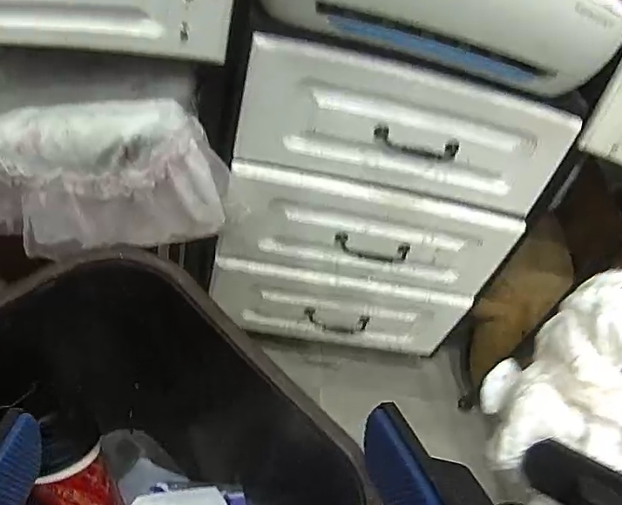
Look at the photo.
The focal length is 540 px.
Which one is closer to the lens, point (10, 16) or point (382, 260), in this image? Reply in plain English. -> Should be point (10, 16).
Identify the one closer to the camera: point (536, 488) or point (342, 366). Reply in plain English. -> That would be point (536, 488).
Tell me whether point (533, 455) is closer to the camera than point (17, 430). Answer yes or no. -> no
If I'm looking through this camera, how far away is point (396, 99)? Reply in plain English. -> Approximately 0.595m.
